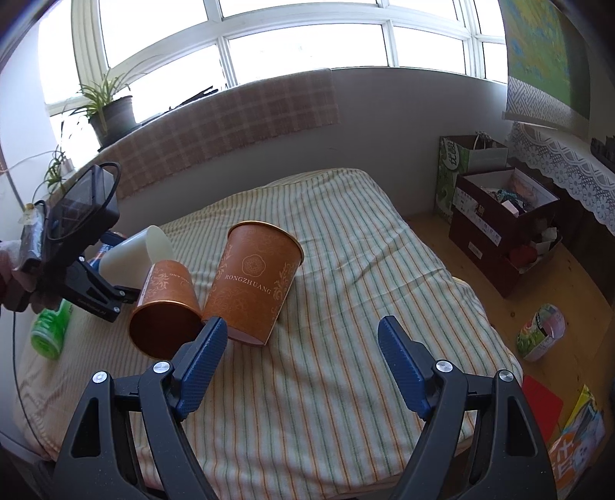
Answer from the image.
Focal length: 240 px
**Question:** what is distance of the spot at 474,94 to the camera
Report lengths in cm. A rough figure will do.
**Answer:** 41

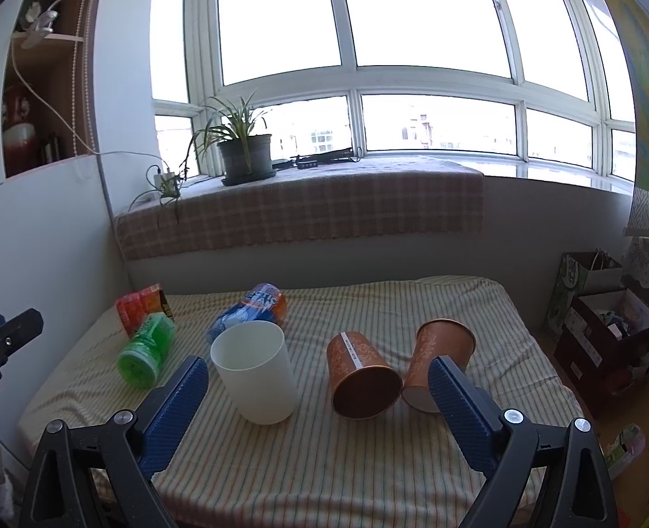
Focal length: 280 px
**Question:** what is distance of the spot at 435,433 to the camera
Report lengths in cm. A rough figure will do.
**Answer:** 22

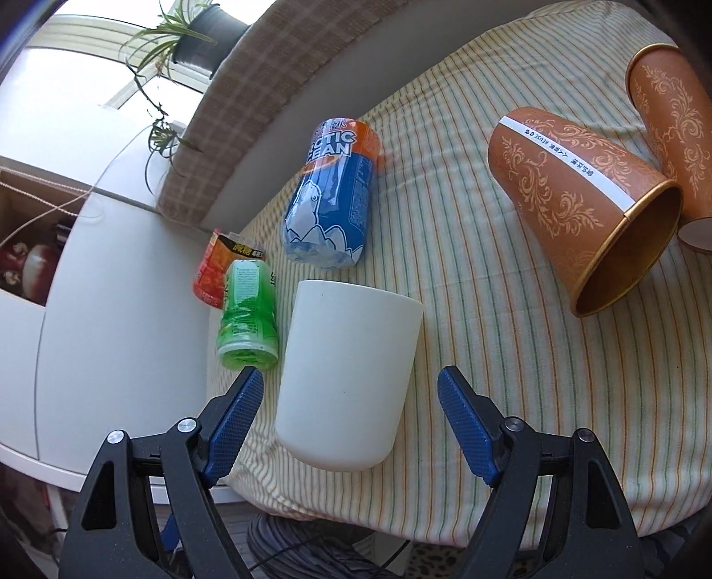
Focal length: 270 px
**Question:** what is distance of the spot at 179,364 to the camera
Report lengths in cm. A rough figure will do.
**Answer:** 48

